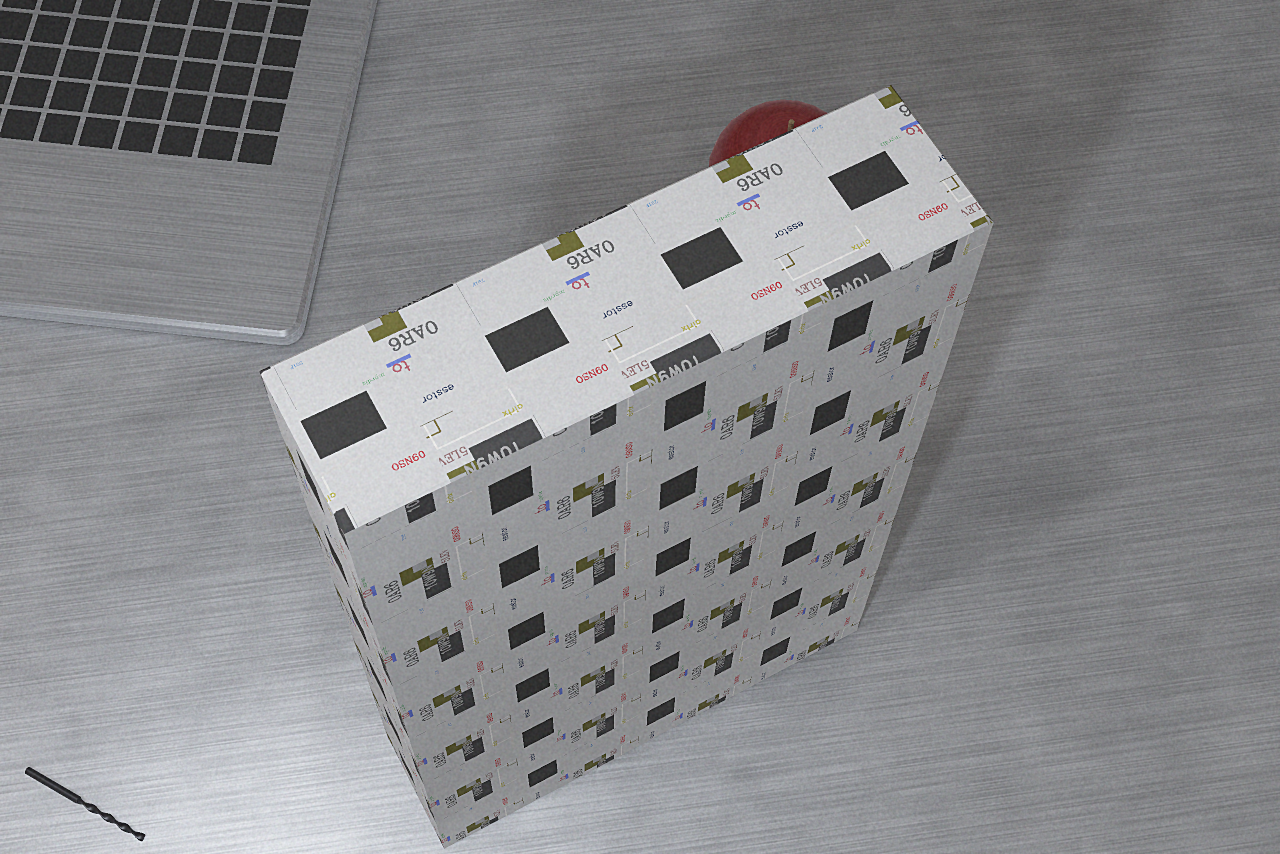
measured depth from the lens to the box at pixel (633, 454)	20.3 inches.
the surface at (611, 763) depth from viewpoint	30.1 inches.
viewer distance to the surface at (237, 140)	34.8 inches.
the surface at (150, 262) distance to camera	33.6 inches.
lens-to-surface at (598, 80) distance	36.2 inches.
